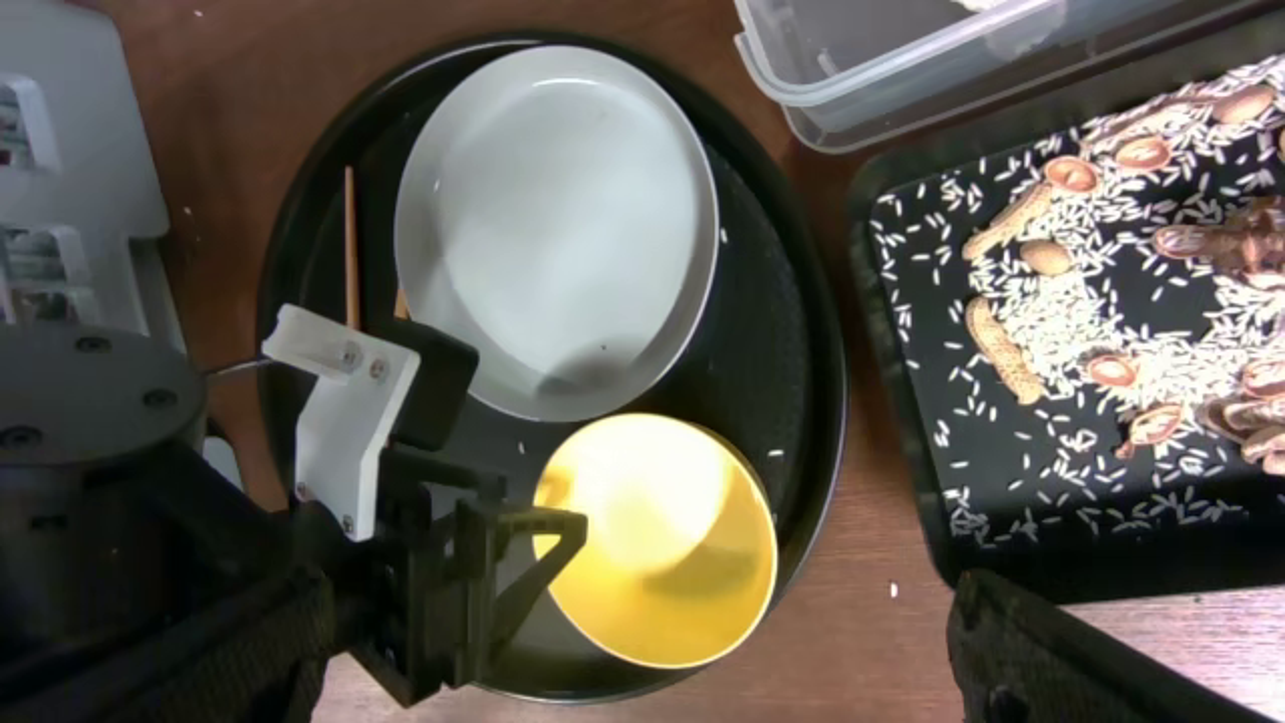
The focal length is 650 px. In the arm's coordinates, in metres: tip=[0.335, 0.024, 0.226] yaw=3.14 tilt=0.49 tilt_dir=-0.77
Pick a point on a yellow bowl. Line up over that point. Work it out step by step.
Yellow bowl: pixel (663, 591)
Where the gripper would land: (814, 395)
Offset right in the picture ≈ -0.073 m
Offset up in the picture ≈ -0.108 m
Picture right, in the arm's axes = (cos(yaw), sin(yaw)) = (cos(3.14), sin(3.14)) = (-1.000, 0.002)
Picture up, in the arm's axes = (-sin(yaw), cos(yaw)) = (-0.002, -1.000)
Move = offset right · picture right + offset up · picture up = -0.073 · (-1.000, 0.002) + (-0.108) · (-0.002, -1.000) = (0.073, 0.108) m
New position = tip + move = (0.335, 0.024) + (0.073, 0.108) = (0.408, 0.132) m
Distance to move = √(0.073² + 0.108²) = 0.130 m
Lined up before the move (within 0.02 m)? 0.130 ≥ 0.02, so no
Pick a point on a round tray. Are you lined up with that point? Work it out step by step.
Round tray: pixel (755, 382)
Where the gripper would land: (814, 395)
Offset right in the picture ≈ -0.028 m
Offset up in the picture ≈ 0.004 m
Picture right, in the arm's axes = (cos(yaw), sin(yaw)) = (cos(3.14), sin(3.14)) = (-1.000, 0.002)
Picture up, in the arm's axes = (-sin(yaw), cos(yaw)) = (-0.002, -1.000)
Move = offset right · picture right + offset up · picture up = -0.028 · (-1.000, 0.002) + 0.004 · (-0.002, -1.000) = (0.028, -0.004) m
New position = tip + move = (0.335, 0.024) + (0.028, -0.004) = (0.363, 0.020) m
Distance to move = √(0.028² + (-0.004)²) = 0.028 m
Lined up (within 0.02 m)? 0.028 ≥ 0.02, so no
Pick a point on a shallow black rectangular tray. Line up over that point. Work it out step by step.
Shallow black rectangular tray: pixel (1193, 559)
Where the gripper would land: (814, 395)
Offset right in the picture ≈ 0.144 m
Offset up in the picture ≈ -0.054 m
Picture right, in the arm's axes = (cos(yaw), sin(yaw)) = (cos(3.14), sin(3.14)) = (-1.000, 0.002)
Picture up, in the arm's axes = (-sin(yaw), cos(yaw)) = (-0.002, -1.000)
Move = offset right · picture right + offset up · picture up = 0.144 · (-1.000, 0.002) + (-0.054) · (-0.002, -1.000) = (-0.144, 0.054) m
New position = tip + move = (0.335, 0.024) + (-0.144, 0.054) = (0.191, 0.078) m
Distance to move = √((-0.144)² + 0.054²) = 0.154 m
Lined up before the move (within 0.02 m)? 0.154 ≥ 0.02, so no
